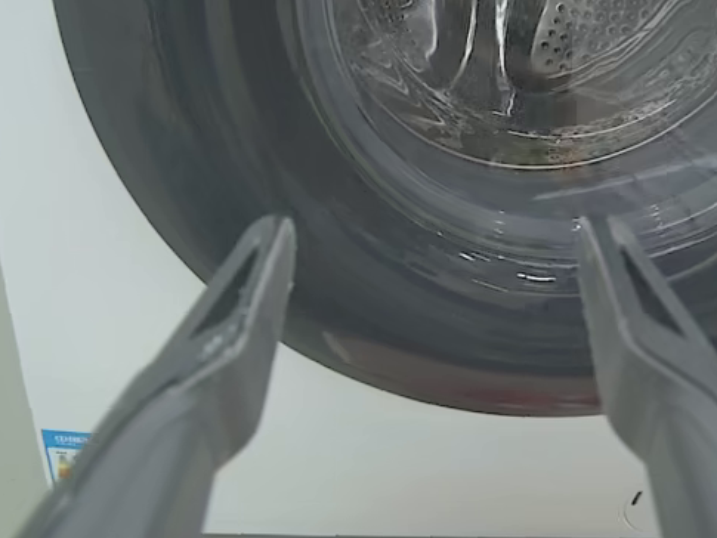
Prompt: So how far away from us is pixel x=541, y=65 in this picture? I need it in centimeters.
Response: Close to 37.6 centimeters.

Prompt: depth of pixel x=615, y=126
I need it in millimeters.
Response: I'd say 396 millimeters.

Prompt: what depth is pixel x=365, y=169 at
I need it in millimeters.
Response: Roughly 379 millimeters.

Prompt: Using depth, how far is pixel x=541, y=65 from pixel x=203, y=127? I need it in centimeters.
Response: Roughly 18.0 centimeters in a straight line.

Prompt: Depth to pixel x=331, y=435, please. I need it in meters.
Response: 0.507 meters, roughly.

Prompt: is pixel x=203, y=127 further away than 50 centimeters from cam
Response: no

